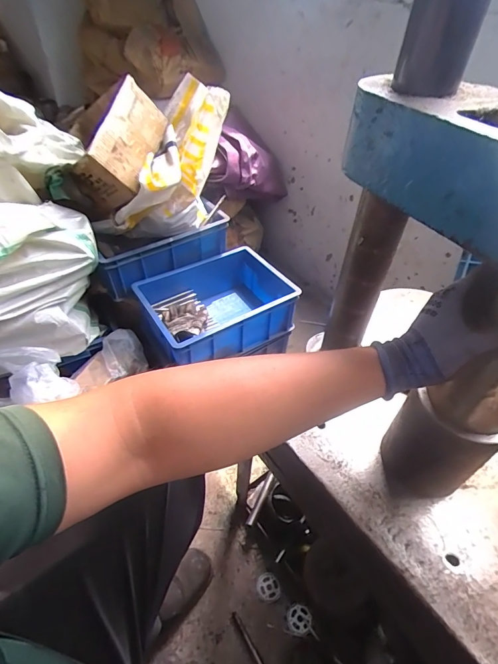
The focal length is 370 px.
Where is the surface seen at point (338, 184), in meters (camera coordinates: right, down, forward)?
(0.290, -0.480, 1.200)

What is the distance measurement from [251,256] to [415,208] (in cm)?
85.7

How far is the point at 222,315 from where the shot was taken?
46.85 inches

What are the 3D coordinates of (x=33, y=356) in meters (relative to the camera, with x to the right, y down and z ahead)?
(-0.536, 0.062, 0.920)

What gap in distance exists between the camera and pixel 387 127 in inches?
14.02

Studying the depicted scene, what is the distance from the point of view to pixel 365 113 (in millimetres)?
377

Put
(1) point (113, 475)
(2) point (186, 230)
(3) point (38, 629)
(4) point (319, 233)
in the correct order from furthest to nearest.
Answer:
(4) point (319, 233) > (2) point (186, 230) > (3) point (38, 629) > (1) point (113, 475)

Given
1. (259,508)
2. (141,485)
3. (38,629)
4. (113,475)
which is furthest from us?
(259,508)

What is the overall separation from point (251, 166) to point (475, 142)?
3.210ft

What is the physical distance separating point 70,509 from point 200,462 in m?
0.10

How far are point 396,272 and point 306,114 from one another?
59.3 cm

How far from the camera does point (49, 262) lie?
34.43 inches

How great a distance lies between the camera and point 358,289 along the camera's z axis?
540 millimetres

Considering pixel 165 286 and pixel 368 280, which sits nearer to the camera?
pixel 368 280

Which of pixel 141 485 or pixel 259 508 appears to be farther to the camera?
pixel 259 508

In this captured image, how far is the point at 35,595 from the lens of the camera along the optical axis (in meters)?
0.41

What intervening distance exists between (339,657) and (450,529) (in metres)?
0.44

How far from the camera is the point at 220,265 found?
118.2 cm

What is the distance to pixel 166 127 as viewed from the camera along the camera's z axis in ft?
3.32

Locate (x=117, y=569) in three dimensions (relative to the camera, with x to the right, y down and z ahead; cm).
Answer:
(-15.0, 27.0, 42.0)

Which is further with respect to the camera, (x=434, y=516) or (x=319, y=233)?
(x=319, y=233)

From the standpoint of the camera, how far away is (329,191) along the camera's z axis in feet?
4.08

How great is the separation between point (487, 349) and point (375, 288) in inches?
9.12
